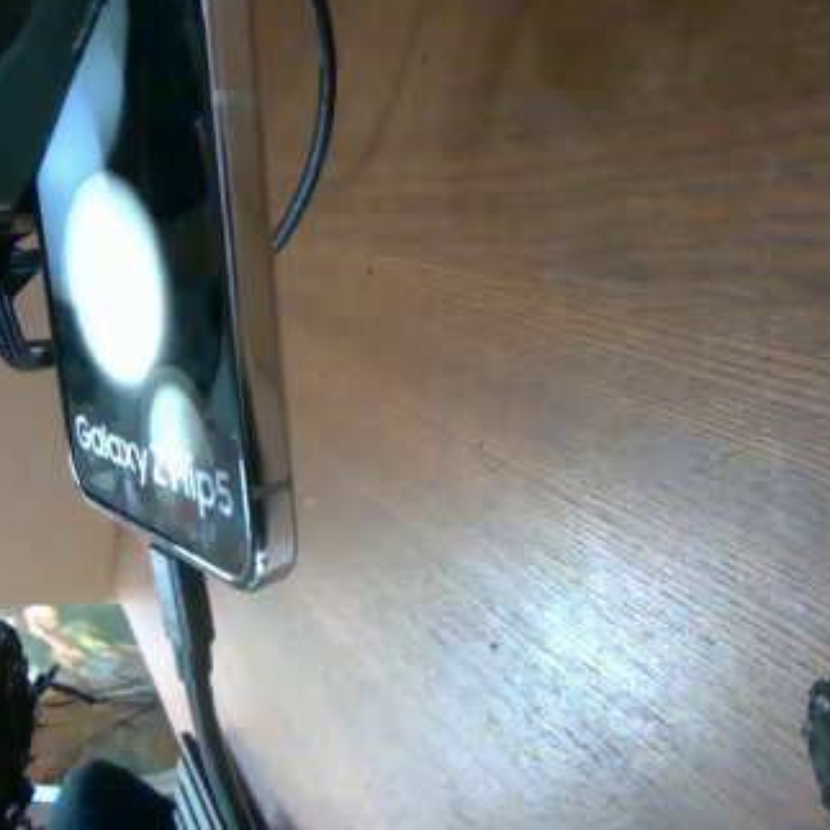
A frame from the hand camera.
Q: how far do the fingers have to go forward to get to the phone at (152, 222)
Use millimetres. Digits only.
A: 47
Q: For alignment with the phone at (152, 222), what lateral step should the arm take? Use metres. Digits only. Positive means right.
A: -0.041
